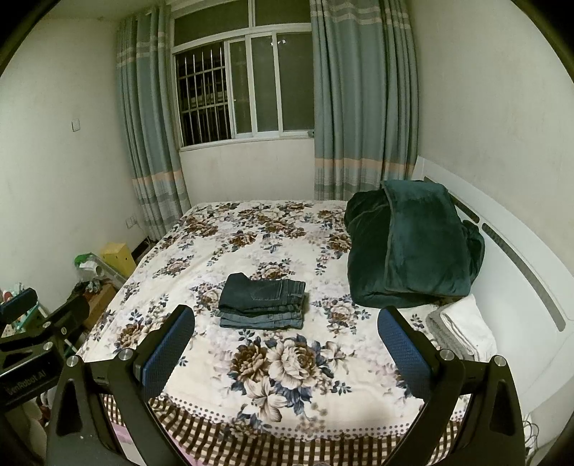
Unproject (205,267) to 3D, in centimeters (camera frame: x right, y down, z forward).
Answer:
(-41.9, 15.1, 109.6)

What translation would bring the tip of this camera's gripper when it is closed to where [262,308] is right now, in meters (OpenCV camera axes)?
(-0.086, 0.215, 0.640)

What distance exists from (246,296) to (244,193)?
136.6 cm

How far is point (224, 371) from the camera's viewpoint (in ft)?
2.041

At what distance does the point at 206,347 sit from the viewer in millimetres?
703

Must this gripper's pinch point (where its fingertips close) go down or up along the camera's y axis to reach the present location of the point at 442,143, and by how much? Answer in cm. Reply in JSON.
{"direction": "up", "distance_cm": 69.1}

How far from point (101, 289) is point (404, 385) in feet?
6.496

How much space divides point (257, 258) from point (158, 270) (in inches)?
22.68

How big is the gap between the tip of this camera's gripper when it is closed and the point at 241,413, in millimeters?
627

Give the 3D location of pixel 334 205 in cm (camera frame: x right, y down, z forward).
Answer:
(36.8, -24.8, 161.5)

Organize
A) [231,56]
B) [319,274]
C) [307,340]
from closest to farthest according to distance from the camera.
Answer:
1. [307,340]
2. [319,274]
3. [231,56]

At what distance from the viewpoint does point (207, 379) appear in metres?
0.591

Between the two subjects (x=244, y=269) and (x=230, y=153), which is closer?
(x=244, y=269)

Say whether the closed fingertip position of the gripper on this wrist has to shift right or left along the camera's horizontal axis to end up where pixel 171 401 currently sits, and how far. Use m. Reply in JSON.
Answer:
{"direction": "left", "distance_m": 0.370}

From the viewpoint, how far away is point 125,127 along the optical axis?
4.977 ft

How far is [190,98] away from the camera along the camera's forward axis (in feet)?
5.698

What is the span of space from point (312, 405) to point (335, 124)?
1729mm

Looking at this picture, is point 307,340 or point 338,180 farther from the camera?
point 338,180

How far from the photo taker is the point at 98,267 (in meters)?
1.232

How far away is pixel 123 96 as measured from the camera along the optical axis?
1337mm

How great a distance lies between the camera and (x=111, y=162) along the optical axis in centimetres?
154.8

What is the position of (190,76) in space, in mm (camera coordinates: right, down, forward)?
(-953, -1632, 1601)

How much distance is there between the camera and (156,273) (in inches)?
41.80

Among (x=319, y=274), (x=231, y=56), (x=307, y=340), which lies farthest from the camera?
(x=231, y=56)

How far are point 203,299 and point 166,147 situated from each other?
1570 millimetres

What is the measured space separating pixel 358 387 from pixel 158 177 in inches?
88.67

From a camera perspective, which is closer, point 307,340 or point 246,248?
point 307,340
